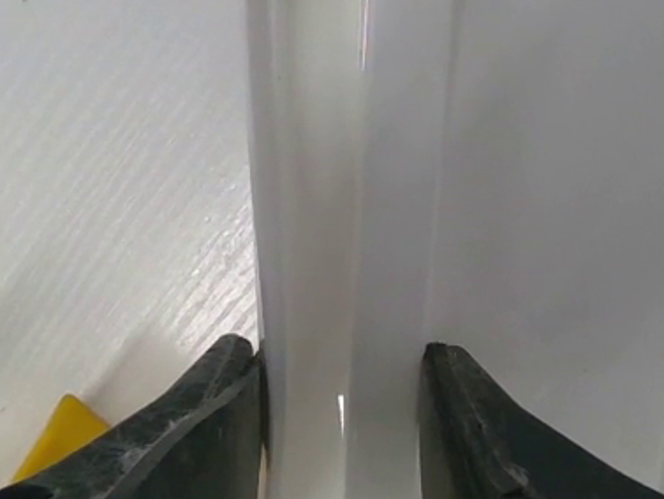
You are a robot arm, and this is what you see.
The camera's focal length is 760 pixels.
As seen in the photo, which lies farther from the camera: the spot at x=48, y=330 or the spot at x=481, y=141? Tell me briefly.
Probably the spot at x=48, y=330.
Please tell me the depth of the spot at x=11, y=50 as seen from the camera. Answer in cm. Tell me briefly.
Estimated at 23.6 cm.
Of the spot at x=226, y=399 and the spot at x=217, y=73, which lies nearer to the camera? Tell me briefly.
The spot at x=226, y=399 is closest.
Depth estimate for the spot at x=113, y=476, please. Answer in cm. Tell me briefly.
It's about 8.0 cm away.
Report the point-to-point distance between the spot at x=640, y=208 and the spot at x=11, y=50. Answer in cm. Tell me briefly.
I'd say 18.9 cm.
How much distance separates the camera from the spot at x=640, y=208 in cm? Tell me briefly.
The spot at x=640, y=208 sits about 14.6 cm away.
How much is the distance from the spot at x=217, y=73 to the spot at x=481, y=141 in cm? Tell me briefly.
Around 11.2 cm, point to point.
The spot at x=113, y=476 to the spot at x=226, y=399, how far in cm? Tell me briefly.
Somewhere around 3.0 cm.
